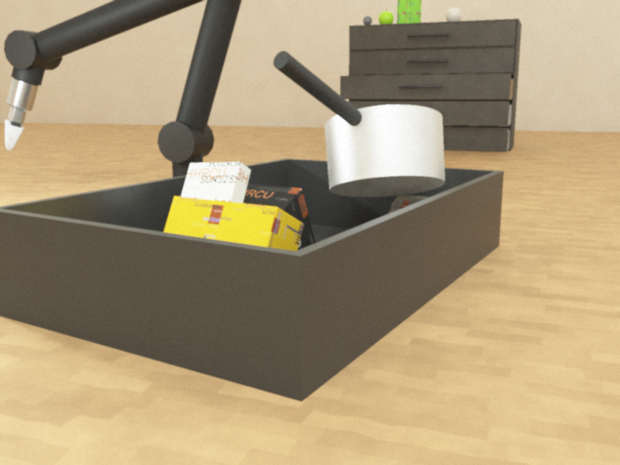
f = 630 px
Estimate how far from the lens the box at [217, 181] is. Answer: around 32.9 in
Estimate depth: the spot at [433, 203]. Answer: around 28.4 in
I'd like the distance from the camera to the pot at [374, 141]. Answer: around 33.0 in
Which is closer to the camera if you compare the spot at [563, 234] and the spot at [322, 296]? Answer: the spot at [322, 296]
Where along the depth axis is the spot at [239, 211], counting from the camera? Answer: around 28.6 in
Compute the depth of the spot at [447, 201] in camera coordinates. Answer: around 30.1 in
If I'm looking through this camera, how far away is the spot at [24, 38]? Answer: around 54.4 in
